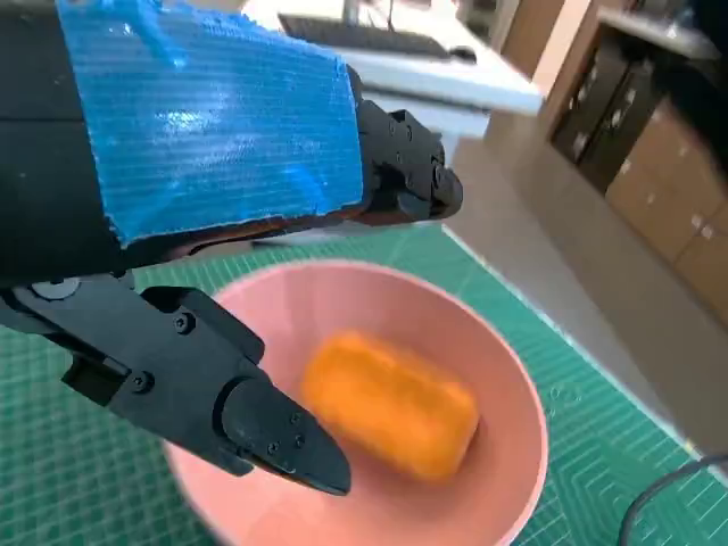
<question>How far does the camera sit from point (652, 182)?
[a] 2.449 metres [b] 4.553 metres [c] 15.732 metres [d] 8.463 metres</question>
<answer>[a] 2.449 metres</answer>
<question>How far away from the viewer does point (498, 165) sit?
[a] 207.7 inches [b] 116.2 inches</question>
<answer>[b] 116.2 inches</answer>
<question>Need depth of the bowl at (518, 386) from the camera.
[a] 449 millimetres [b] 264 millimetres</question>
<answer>[b] 264 millimetres</answer>
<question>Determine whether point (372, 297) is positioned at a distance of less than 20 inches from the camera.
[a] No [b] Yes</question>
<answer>[b] Yes</answer>
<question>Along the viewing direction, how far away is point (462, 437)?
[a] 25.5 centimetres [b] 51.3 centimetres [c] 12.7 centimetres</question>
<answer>[a] 25.5 centimetres</answer>
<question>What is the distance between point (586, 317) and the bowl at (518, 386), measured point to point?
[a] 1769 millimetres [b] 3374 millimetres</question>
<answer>[a] 1769 millimetres</answer>
